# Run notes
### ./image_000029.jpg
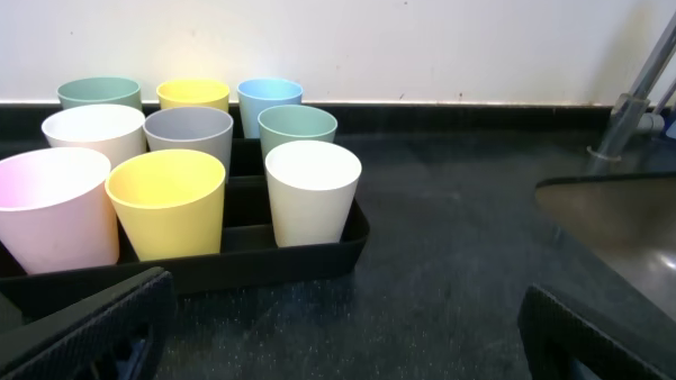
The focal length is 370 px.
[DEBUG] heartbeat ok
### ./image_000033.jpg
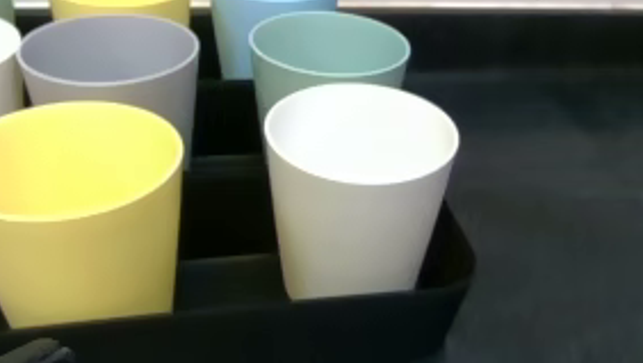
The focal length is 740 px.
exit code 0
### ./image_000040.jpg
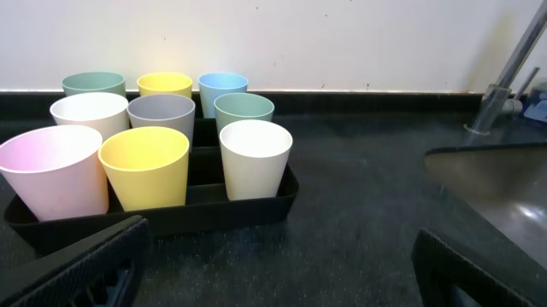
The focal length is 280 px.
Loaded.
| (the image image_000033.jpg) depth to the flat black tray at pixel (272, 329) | 28 centimeters |
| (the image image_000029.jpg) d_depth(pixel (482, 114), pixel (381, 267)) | 27 centimeters |
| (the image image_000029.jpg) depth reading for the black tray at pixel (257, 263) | 27 centimeters |
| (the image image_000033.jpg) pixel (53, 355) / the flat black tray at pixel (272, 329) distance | 19 centimeters |
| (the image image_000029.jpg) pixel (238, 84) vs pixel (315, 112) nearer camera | pixel (315, 112) |
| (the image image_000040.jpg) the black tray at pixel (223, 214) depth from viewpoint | 28 centimeters |
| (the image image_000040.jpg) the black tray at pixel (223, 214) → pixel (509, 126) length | 69 centimeters |
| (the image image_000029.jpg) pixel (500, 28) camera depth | 54 centimeters |
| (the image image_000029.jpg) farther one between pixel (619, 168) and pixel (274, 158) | pixel (619, 168) |
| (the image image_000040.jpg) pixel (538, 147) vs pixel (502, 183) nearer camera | pixel (502, 183) |
